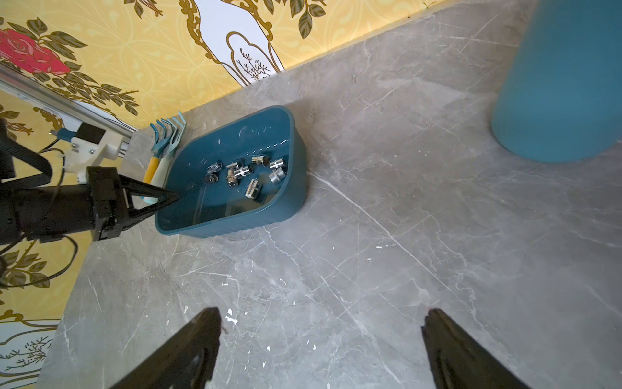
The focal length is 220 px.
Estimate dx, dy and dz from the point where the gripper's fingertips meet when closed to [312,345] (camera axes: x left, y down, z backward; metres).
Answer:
(0.002, 0.113, -0.160)

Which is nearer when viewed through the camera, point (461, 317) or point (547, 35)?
point (547, 35)

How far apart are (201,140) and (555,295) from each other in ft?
1.62

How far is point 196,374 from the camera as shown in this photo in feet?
0.28

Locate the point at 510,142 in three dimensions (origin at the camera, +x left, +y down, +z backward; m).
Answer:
(-0.203, -0.051, -0.226)

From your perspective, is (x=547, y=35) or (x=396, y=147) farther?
(x=396, y=147)

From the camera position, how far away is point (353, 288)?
0.26m

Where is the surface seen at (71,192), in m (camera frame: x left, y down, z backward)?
(0.304, -0.004, -0.273)

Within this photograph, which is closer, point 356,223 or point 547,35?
point 547,35

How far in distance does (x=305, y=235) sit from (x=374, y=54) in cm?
30.7

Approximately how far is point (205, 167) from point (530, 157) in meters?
0.48

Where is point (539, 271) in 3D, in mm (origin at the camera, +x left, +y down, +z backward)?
(-203, 64, -197)

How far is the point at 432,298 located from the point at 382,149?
0.18 m

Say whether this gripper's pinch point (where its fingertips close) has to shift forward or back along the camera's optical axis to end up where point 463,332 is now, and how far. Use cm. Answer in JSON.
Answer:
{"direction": "back", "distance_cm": 2.0}

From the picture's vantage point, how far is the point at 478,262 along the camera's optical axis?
217 millimetres

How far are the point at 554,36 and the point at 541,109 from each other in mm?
55

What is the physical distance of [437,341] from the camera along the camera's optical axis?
0.09 metres

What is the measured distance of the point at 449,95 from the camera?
0.29m

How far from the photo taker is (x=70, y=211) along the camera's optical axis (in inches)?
10.60

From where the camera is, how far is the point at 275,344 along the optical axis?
27.4 cm

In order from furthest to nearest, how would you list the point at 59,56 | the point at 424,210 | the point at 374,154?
the point at 59,56, the point at 374,154, the point at 424,210

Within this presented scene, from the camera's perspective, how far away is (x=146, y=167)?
57.6 centimetres

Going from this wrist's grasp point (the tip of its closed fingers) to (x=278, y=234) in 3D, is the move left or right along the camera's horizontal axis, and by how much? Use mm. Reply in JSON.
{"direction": "left", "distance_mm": 54}

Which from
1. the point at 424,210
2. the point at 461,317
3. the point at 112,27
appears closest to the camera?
the point at 461,317

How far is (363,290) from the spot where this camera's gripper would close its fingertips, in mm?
175

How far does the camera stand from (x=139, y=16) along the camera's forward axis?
1.314ft

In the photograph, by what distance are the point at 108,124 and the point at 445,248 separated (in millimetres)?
898
